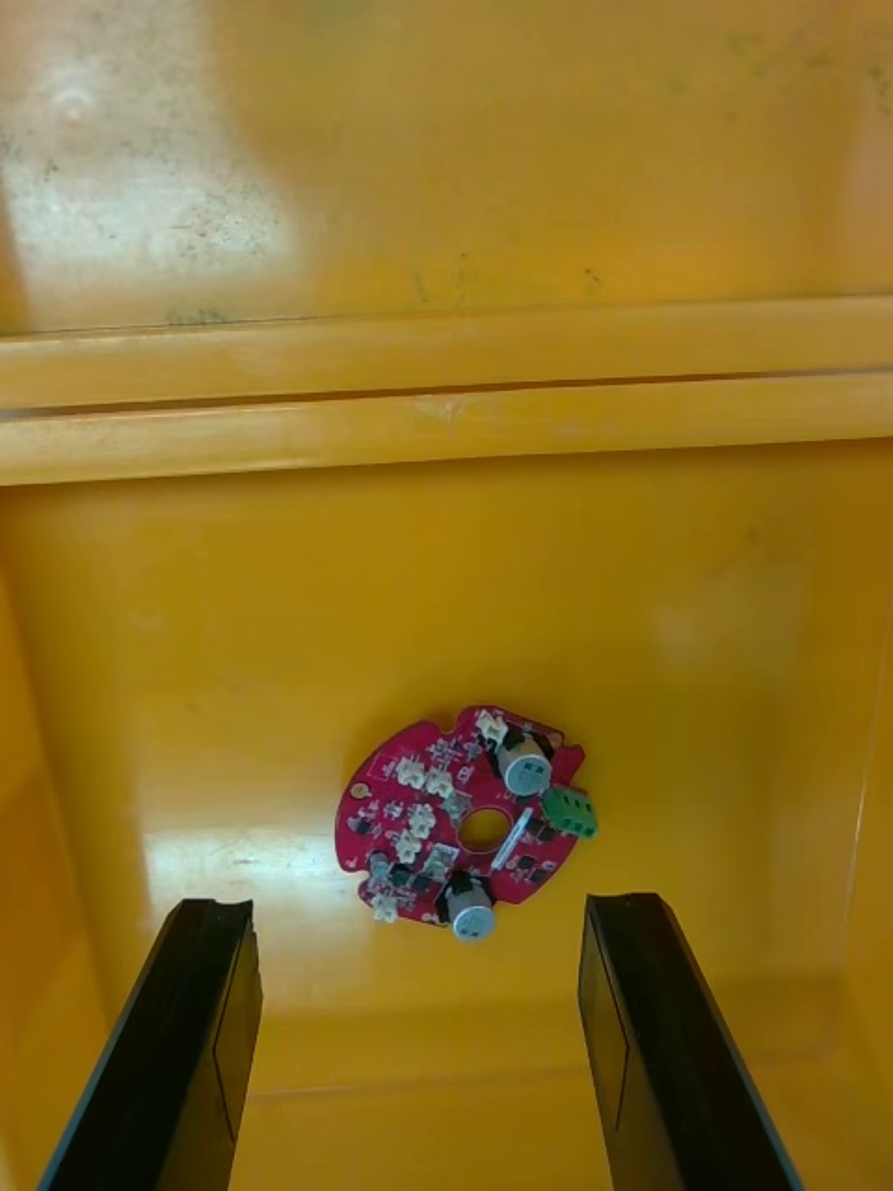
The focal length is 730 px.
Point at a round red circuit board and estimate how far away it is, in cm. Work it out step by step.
Position in the image: (410, 816)
Opposite edges: (337, 848), (568, 784)
Apparent size = √((568 - 337)² + (848 - 784)²) = 240 px
Real size ≈ 8.5 cm
Distance from the camera = focal length · real size / apparent size = 730 · 8.5 / 240 = 25.9 cm
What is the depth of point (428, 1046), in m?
0.300
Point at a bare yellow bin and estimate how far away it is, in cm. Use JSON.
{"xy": [296, 395], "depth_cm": 16.4}
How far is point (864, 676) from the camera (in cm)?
26.0
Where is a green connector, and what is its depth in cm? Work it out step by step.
Position in the image: (572, 812)
Opposite edges: (544, 812), (592, 812)
Apparent size = 592 - 544 = 48 px
Real size ≈ 1.7 cm
Distance from the camera = focal length · real size / apparent size = 730 · 1.7 / 48 = 25.9 cm
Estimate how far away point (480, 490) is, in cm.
23.5
